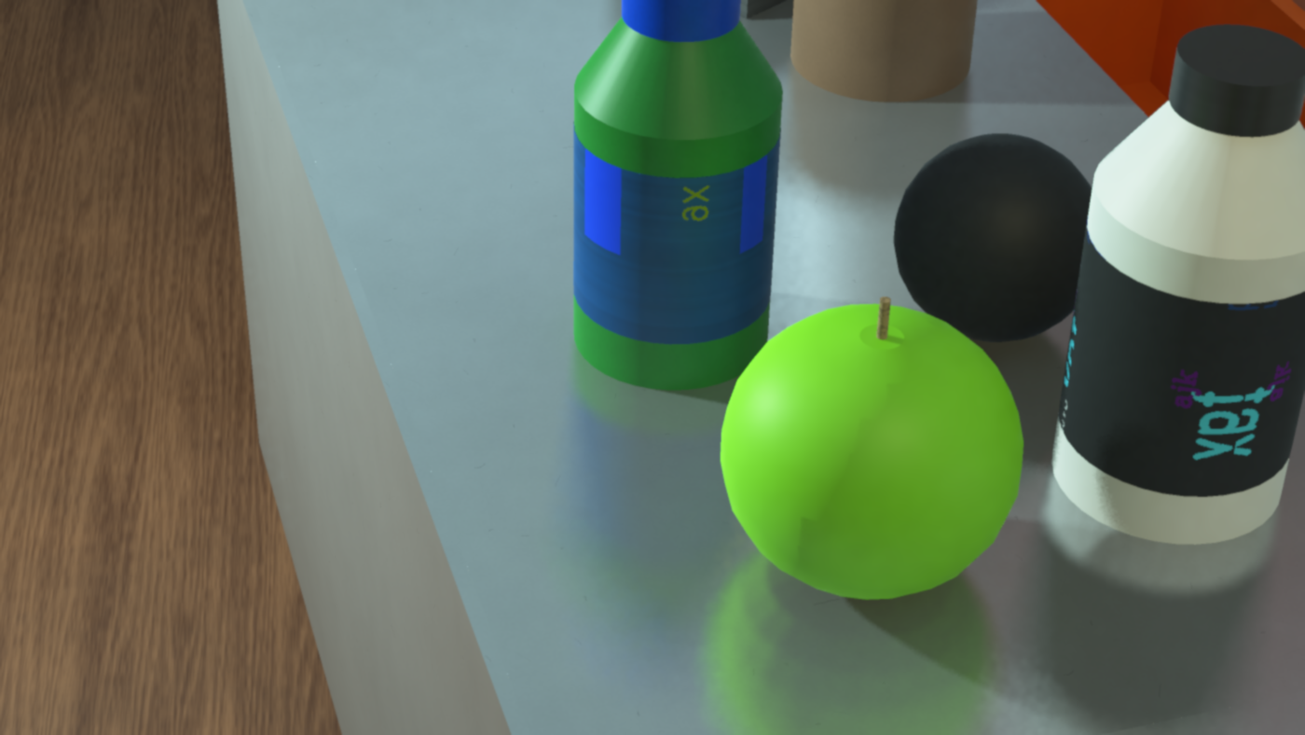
Q1. Tell me how far into the scene the bottle at pixel (1193, 302) sits, measured from the camera. Answer in centimeters. Round it.
A1. Close to 54 centimeters.

Q2. distance camera the spot at (620, 12)
Answer in centimeters. Round it.
A2. Roughly 81 centimeters from the viewpoint.

Q3. From this vantage point, how far off is the ball at pixel (994, 236)? Answer in centimeters. Round it.
A3. Maybe 61 centimeters.

Q4. checking depth order, the spot at (1150, 106) or the spot at (756, 79) nearer the camera?
A4. The spot at (756, 79) is nearer the lens.

Q5. Say how far the spot at (1114, 257) is from the spot at (733, 372). Answer in centimeters. Round it.
A5. Looks like 12 centimeters.

Q6. The spot at (724, 110) — depth? Answer in centimeters. Round it.
A6. The camera is 59 centimeters from the spot at (724, 110).

Q7. From the bottle at pixel (1193, 302), how far is the ball at pixel (994, 236)? Answer in centimeters. Round it.
A7. approx 8 centimeters

Q8. Estimate depth: the spot at (621, 544). Answer in centimeters. Round it.
A8. Roughly 58 centimeters.

